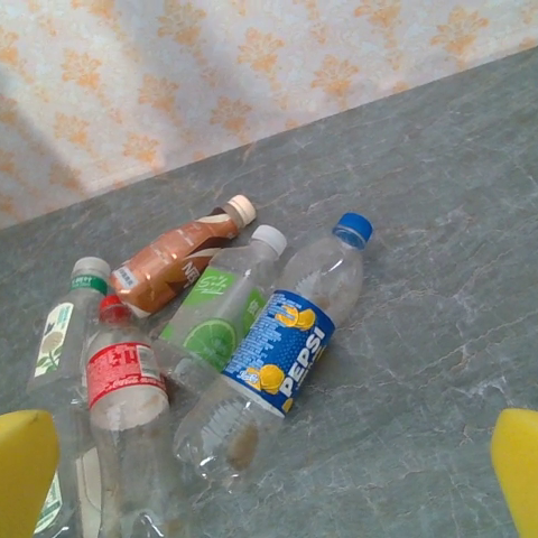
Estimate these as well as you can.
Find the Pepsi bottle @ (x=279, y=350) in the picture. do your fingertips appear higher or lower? lower
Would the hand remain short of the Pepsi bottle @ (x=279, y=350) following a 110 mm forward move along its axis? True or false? true
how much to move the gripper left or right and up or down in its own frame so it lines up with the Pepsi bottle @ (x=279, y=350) 5 mm to the right, 116 mm down
